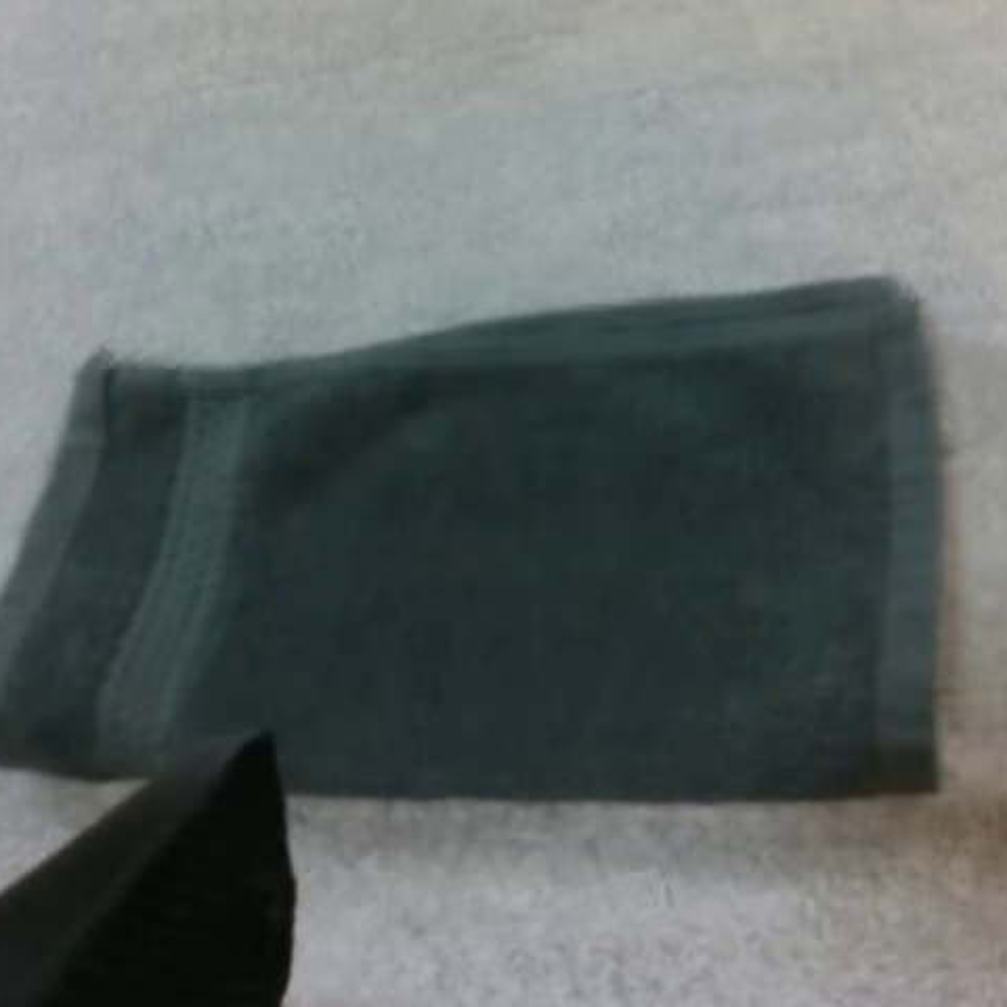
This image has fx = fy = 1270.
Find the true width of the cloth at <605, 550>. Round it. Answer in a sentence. The cloth at <605, 550> has a width of 15 cm.
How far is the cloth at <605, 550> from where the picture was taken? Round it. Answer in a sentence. The camera is separated from the cloth at <605, 550> by 37 cm.
